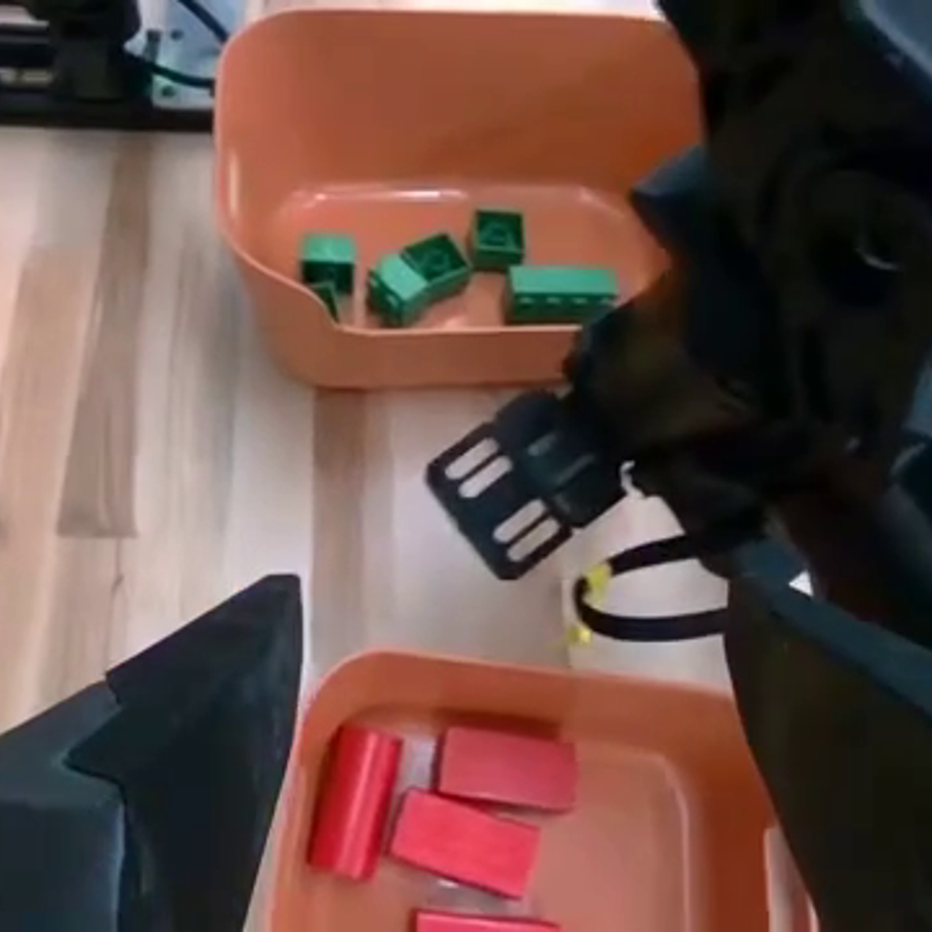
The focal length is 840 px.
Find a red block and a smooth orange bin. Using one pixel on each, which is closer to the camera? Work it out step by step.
Red block: pixel (472, 845), depth ≈ 35.8 cm
Smooth orange bin: pixel (407, 117), depth ≈ 50.8 cm
Comparison: 35.8 < 50.8
Answer: red block
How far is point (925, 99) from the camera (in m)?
0.142
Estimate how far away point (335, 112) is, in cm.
49.8
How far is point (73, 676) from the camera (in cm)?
40.2
